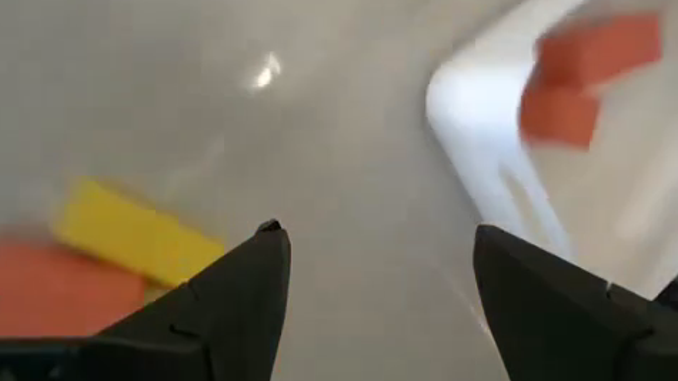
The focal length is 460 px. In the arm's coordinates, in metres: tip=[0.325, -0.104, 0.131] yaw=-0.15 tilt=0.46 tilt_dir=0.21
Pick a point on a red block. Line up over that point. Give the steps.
Red block: at (24, 290)
Going straight down, the gripper lands at: (258, 159)
Error right in the picture ≈ -0.094 m
Error up in the picture ≈ -0.036 m
Picture right, in the arm's axes = (cos(yaw), sin(yaw)) = (cos(-0.15), sin(-0.15)) = (0.989, -0.149)
Picture up, in the arm's axes = (-sin(yaw), cos(yaw)) = (0.149, 0.989)
Move = error right × picture right + error up × picture up = -0.094 × (0.989, -0.149) + (-0.036) × (0.149, 0.989) = (-0.098, -0.022) m
Goal = tip + move = (0.325, -0.104) + (-0.098, -0.022) = (0.227, -0.126) m
Distance to move = √((-0.098)² + (-0.022)²) = 0.100 m
Lined up before moving (within 0.02 m)? 0.100 ≥ 0.02, so no
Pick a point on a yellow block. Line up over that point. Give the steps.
Yellow block: at (139, 233)
Going straight down, the gripper lands at: (258, 159)
Error right in the picture ≈ -0.054 m
Error up in the picture ≈ -0.025 m
Picture right, in the arm's axes = (cos(yaw), sin(yaw)) = (cos(-0.15), sin(-0.15)) = (0.989, -0.149)
Picture up, in the arm's axes = (-sin(yaw), cos(yaw)) = (0.149, 0.989)
Move = error right × picture right + error up × picture up = -0.054 × (0.989, -0.149) + (-0.025) × (0.149, 0.989) = (-0.057, -0.017) m
Goal = tip + move = (0.325, -0.104) + (-0.057, -0.017) = (0.268, -0.121) m
Distance to move = √((-0.057)² + (-0.017)²) = 0.059 m
Lined up before moving (within 0.02 m)? 0.059 ≥ 0.02, so no
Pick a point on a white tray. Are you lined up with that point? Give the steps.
White tray: at (481, 146)
Going straight down, the gripper lands at: (258, 159)
Error right in the picture ≈ 0.086 m
Error up in the picture ≈ 0.008 m
Picture right, in the arm's axes = (cos(yaw), sin(yaw)) = (cos(-0.15), sin(-0.15)) = (0.989, -0.149)
Picture up, in the arm's axes = (-sin(yaw), cos(yaw)) = (0.149, 0.989)
Move = error right × picture right + error up × picture up = 0.086 × (0.989, -0.149) + 0.008 × (0.149, 0.989) = (0.086, -0.005) m
Goal = tip + move = (0.325, -0.104) + (0.086, -0.005) = (0.411, -0.109) m
Distance to move = √(0.086² + (-0.005)²) = 0.086 m
Lined up (within 0.02 m)? 0.086 ≥ 0.02, so no
